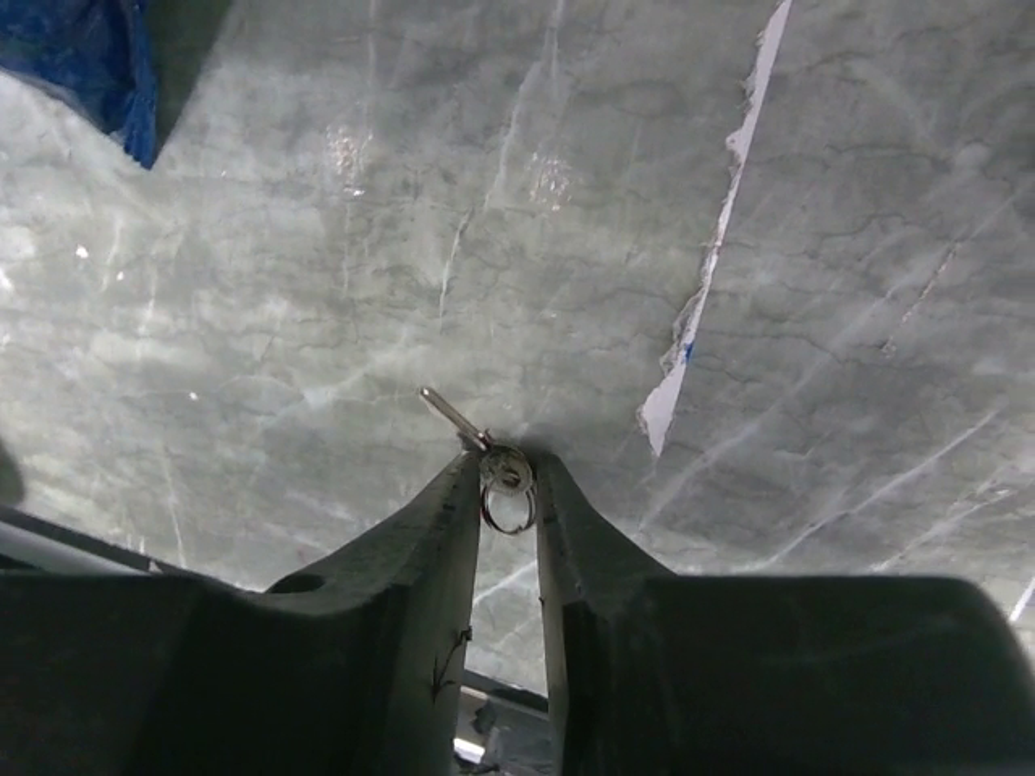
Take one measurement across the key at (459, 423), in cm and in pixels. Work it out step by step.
Actual size ≈ 2.1 cm
Opposite edges: (420, 390), (488, 447)
Size in pixels = √((488 - 420)² + (447 - 390)²) = 89 px
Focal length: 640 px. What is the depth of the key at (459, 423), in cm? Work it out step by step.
Distance from the camera = focal length · actual size / size in pixels = 640 · 2.1 / 89 = 15.1 cm
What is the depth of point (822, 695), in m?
0.030
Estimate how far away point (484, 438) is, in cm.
15.2
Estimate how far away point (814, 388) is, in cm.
12.2
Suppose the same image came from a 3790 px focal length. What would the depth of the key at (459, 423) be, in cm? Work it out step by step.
Distance from the camera = focal length · actual size / size in pixels = 3790 · 2.1 / 89 = 89.4 cm
